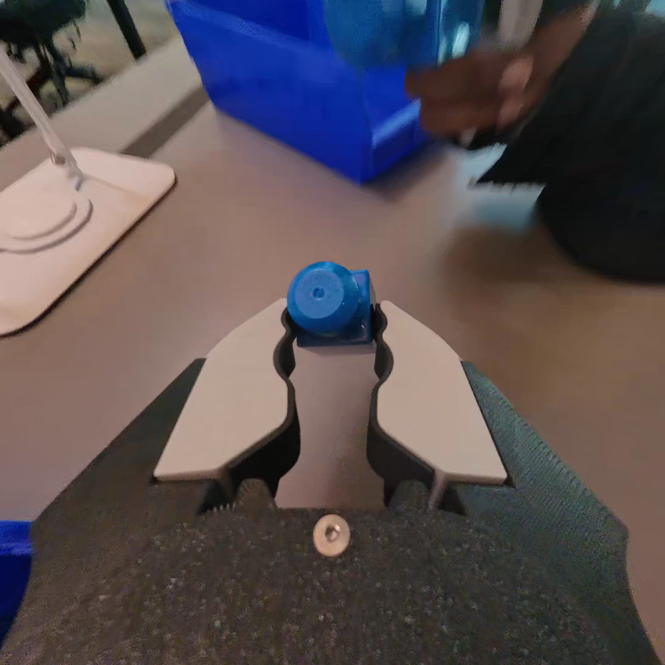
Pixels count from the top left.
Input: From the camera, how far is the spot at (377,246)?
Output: Its depth is about 10.7 in.
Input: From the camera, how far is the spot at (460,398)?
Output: Its depth is about 3.1 in.
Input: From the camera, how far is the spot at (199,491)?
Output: Its depth is about 2.3 in.
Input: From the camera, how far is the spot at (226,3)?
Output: Its depth is about 14.0 in.
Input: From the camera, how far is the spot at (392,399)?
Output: Its depth is about 3.1 in.
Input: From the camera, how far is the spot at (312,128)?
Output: Its depth is about 11.7 in.
